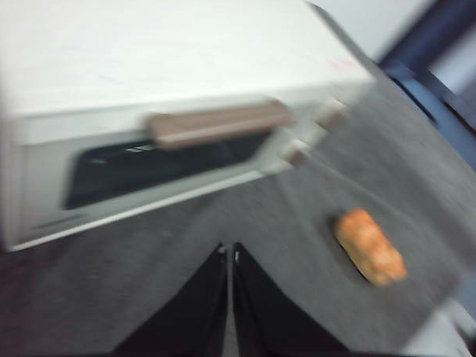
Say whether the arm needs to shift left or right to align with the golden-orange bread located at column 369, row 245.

right

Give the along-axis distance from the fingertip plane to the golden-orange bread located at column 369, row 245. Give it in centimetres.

31.1 cm

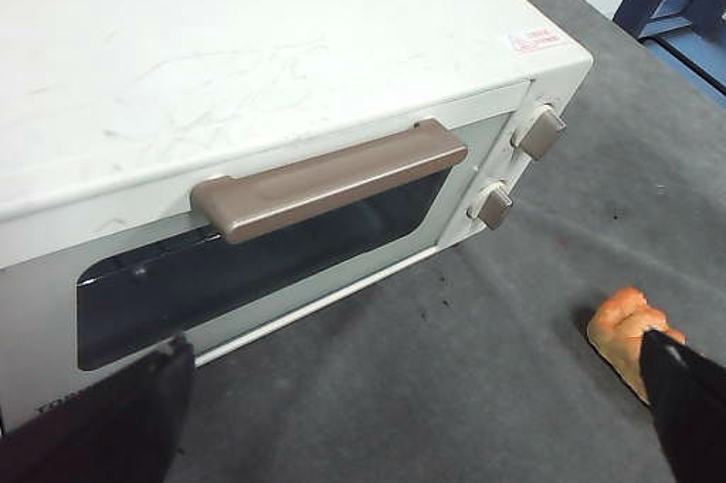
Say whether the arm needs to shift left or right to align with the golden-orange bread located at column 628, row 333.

right

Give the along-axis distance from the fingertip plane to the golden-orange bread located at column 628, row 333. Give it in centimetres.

32.4 cm

